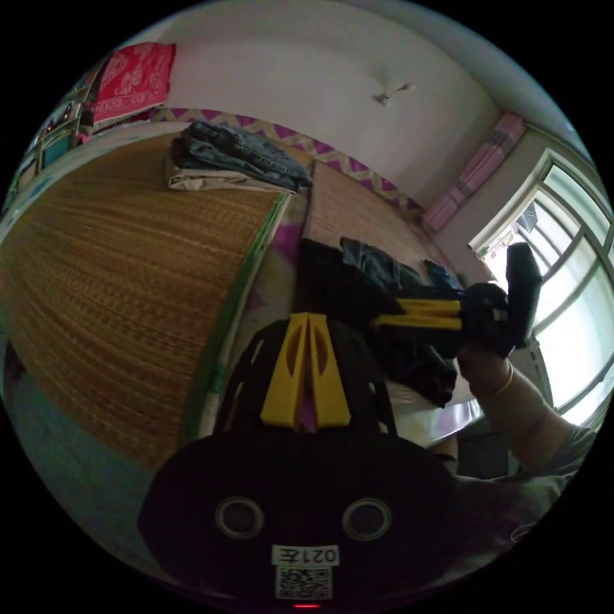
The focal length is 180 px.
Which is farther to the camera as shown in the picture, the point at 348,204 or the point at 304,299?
the point at 348,204

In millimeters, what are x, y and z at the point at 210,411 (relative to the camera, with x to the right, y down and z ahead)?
(-119, 119, 181)

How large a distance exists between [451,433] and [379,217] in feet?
4.080

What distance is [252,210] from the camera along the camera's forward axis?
1.402 feet

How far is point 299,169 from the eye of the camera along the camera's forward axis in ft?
1.762

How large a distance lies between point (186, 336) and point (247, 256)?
0.195 m

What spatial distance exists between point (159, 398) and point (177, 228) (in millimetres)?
318

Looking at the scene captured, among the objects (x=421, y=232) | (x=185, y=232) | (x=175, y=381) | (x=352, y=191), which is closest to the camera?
(x=175, y=381)

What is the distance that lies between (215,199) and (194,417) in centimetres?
49.0

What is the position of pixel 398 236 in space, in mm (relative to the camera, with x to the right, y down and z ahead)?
(577, -489, 1029)

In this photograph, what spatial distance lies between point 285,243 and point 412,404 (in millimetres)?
494

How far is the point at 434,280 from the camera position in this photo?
86.3 cm

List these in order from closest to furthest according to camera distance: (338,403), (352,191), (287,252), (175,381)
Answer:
1. (338,403)
2. (175,381)
3. (287,252)
4. (352,191)

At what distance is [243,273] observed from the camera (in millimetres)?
307

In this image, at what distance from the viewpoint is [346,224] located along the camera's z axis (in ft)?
2.253

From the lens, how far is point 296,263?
425 mm

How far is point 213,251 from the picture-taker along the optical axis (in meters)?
0.303

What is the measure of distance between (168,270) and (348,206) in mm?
934

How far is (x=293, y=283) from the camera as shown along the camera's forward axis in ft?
1.279

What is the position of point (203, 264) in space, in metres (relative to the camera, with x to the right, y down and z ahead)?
(-0.182, -0.084, 0.277)

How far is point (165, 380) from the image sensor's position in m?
0.168

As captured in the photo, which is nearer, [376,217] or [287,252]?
[287,252]

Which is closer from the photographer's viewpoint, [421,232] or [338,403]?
[338,403]
